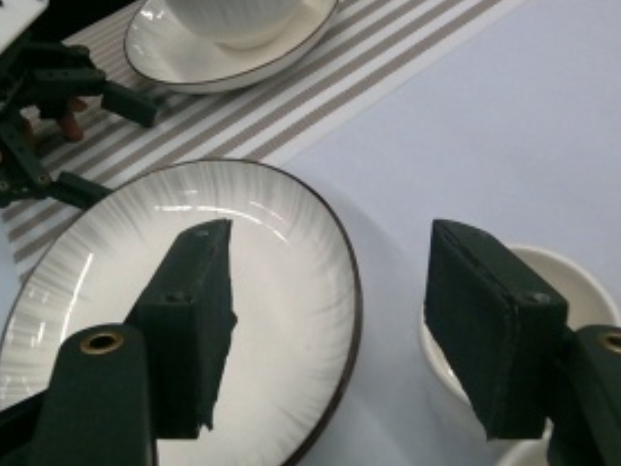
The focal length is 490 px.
The spot at pixel [402, 173] is at a depth of 0.290 m.
The range from the camera to the spot at pixel [189, 379] is 0.073 m.
The nearer to the camera, of the spot at pixel [261, 415] and the spot at pixel [471, 151], is the spot at pixel [261, 415].
The plate @ [276, 328] sits 0.237 m from the camera.
The spot at pixel [252, 178] sits 0.266 m from the camera.
distance from the plate @ [276, 328] to the spot at pixel [402, 173] is roughly 0.120 m
